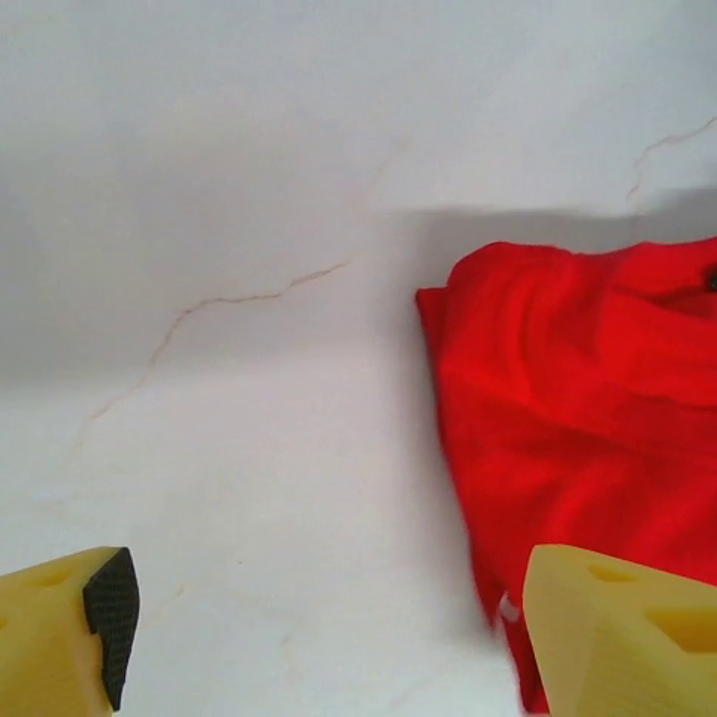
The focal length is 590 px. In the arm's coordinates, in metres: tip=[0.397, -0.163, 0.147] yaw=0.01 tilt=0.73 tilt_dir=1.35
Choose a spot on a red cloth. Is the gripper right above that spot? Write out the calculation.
Red cloth: pixel (616, 396)
Spot straight below the gripper: (259, 542)
Error right in the image ≈ 0.134 m
Error up in the image ≈ 0.052 m
Image right, in the arm's axes = (cos(yaw), sin(yaw)) = (cos(0.01), sin(0.01)) = (1.000, 0.010)
Image up, in the arm's axes = (-sin(yaw), cos(yaw)) = (-0.010, 1.000)
Move = error right * image right + error up * image up = 0.134 * (1.000, 0.010) + 0.052 * (-0.010, 1.000) = (0.133, 0.053) m
Target = tip + move = (0.397, -0.163) + (0.133, 0.053) = (0.530, -0.110) m
Length of the move = sqrt(0.133^2 + 0.053^2) = 0.143 m
Lined up (within 0.02 m)? 0.143 >= 0.02, so no
